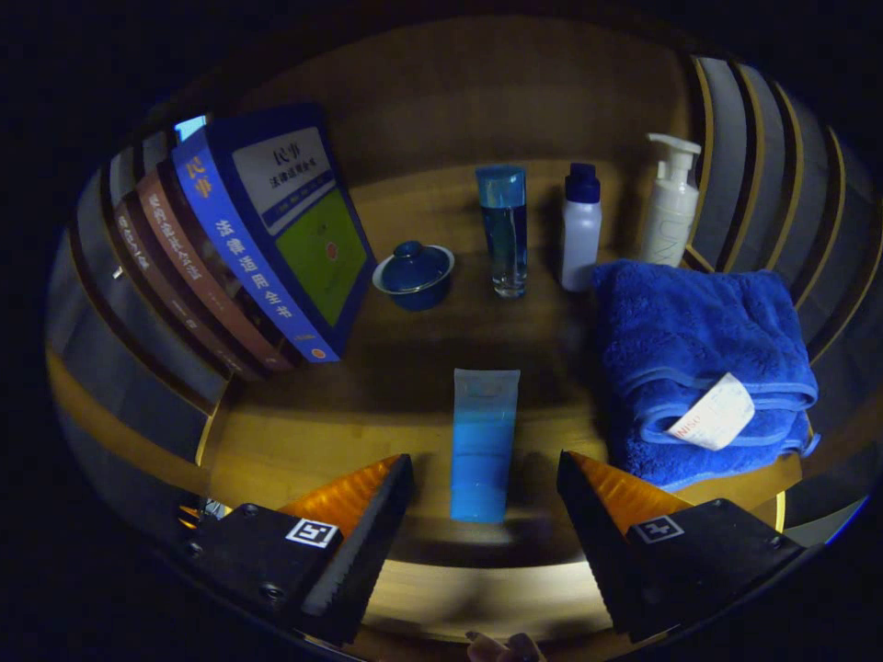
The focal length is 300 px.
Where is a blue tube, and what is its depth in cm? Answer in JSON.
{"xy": [482, 440], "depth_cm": 17.7}
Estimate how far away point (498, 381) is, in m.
0.21
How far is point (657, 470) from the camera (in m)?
0.12
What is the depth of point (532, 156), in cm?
23.6
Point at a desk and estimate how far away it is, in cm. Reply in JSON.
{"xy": [304, 440], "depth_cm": 19.4}
